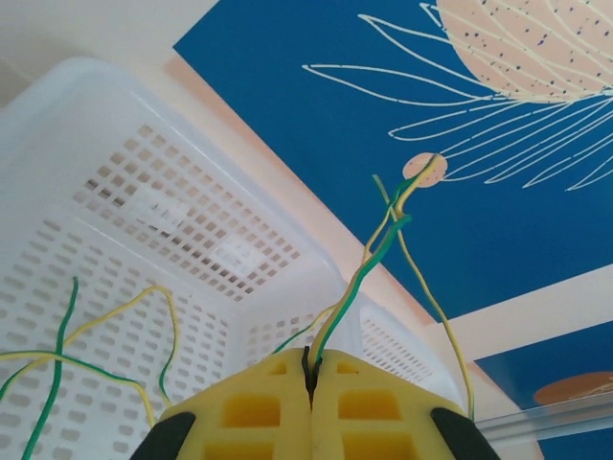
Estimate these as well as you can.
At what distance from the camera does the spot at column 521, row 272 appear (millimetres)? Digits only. 401
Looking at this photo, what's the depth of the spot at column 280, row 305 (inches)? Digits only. 13.5
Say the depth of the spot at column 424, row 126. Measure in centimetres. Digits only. 28.1
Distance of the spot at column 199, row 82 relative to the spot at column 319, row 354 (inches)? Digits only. 8.9
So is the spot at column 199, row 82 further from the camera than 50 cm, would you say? No.
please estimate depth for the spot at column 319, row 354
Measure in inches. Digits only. 3.4
